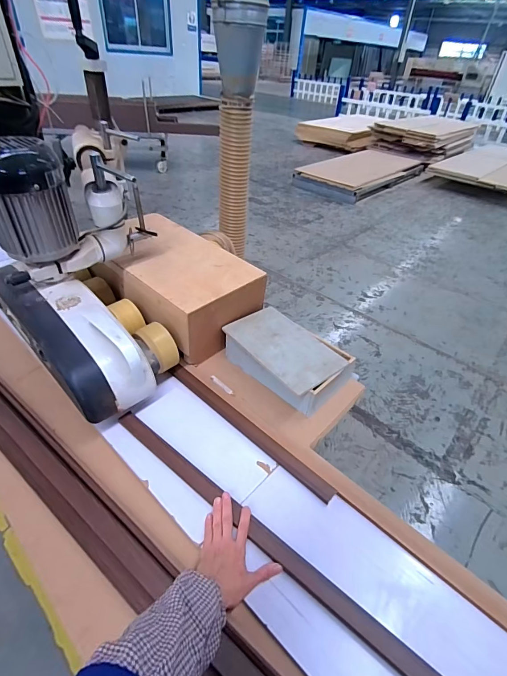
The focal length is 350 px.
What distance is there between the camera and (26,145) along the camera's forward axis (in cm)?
66.4

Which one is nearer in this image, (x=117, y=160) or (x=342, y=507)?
(x=342, y=507)

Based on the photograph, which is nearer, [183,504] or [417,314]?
[183,504]

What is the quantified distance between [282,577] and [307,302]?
7.512 ft

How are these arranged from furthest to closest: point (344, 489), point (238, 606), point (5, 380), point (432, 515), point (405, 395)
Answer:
1. point (405, 395)
2. point (432, 515)
3. point (5, 380)
4. point (344, 489)
5. point (238, 606)

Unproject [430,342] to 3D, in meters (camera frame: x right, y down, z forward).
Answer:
(1.234, 0.029, 2.438)

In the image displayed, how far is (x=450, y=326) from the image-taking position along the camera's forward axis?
258.5 cm

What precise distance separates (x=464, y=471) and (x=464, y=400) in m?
0.494

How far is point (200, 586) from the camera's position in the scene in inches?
17.40

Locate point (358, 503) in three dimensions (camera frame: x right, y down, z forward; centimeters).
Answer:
(19.6, 30.9, 65.3)

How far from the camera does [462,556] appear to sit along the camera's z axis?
56.97 inches

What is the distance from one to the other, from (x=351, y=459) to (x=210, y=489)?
48.58 inches

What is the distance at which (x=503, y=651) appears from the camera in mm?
516

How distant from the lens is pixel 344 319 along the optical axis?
2567 mm

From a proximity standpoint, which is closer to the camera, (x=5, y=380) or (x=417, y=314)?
(x=5, y=380)

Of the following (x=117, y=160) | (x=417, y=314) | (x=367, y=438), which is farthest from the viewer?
(x=417, y=314)

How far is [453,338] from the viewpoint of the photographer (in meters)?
2.488

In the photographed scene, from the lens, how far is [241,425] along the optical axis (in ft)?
2.533

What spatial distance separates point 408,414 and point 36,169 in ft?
6.394

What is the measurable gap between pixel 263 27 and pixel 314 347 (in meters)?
1.041

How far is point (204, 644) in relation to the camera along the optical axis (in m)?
0.394

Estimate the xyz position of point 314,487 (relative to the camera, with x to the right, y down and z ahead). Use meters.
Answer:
(0.117, 0.285, 0.666)

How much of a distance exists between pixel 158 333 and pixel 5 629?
1241 mm
